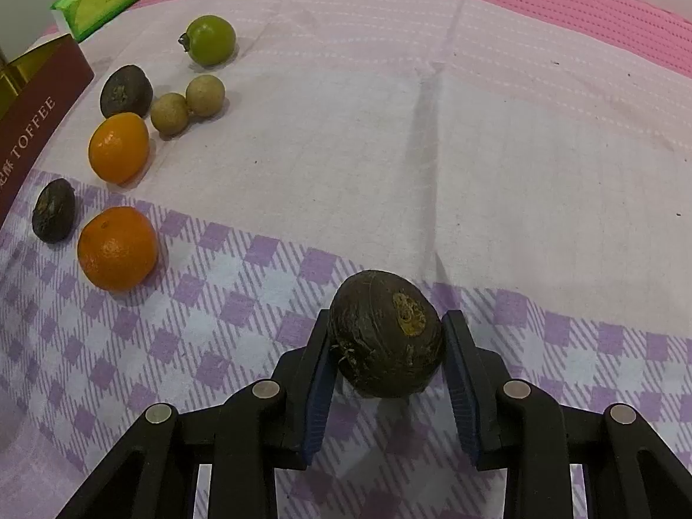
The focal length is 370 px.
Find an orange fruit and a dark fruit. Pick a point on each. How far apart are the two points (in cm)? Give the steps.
Orange fruit: pixel (119, 240), depth ~ 11.7 cm
Dark fruit: pixel (385, 333), depth ~ 9.8 cm
Gap in the image plane ~ 10.9 cm
Depth gap = 11.7 - 9.8 = 1.9 cm
Total distance = sqrt(gap in the image plane**2 + depth gap**2) = sqrt(10.9**2 + 1.9**2) = 11.1 cm
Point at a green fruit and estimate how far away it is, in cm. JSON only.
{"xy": [208, 38], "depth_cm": 19.3}
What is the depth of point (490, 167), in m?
0.164
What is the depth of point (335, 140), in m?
0.174
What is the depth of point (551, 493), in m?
0.046
